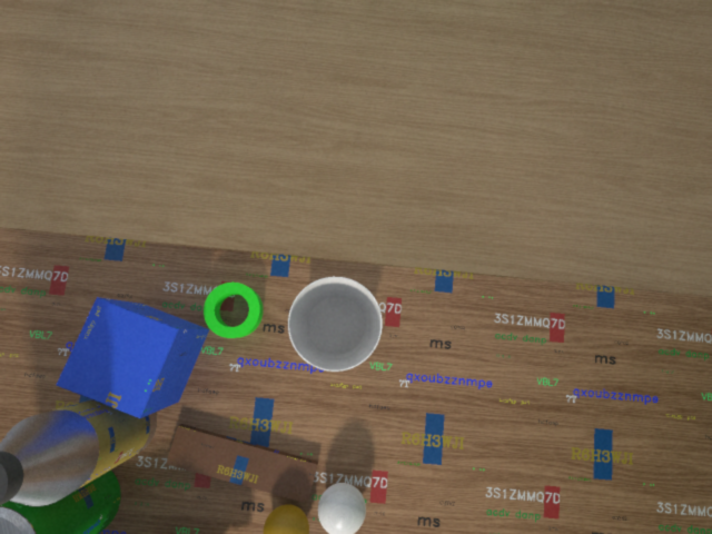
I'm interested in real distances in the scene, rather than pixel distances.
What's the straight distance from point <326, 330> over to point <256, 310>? 69 mm
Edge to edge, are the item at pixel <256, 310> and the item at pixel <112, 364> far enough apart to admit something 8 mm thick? Nope
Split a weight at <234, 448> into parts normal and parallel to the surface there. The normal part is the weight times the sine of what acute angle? 89 degrees
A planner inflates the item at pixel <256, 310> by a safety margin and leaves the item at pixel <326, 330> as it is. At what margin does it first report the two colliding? 40 mm
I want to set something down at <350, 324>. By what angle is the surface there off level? 0 degrees
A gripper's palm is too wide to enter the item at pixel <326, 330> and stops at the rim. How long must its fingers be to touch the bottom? 91 mm
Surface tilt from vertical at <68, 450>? 26 degrees
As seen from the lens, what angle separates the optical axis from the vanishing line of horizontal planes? 82 degrees
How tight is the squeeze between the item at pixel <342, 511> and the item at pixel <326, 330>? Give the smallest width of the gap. 107 mm
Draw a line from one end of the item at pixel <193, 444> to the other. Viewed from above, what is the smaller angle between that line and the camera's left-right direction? 15 degrees
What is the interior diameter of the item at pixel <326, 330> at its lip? 70 mm
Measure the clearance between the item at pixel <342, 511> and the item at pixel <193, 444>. 11 mm
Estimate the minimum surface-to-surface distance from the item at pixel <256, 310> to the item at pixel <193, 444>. 88 mm
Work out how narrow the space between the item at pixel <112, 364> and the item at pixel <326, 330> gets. 86 mm
